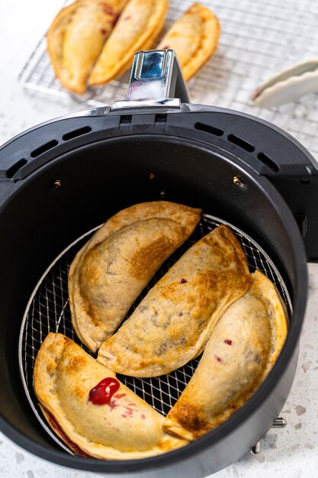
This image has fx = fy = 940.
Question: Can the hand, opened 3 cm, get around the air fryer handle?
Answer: No.

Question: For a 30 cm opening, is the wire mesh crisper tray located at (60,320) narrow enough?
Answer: Yes.

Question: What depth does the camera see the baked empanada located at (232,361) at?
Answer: ~62.9 cm.

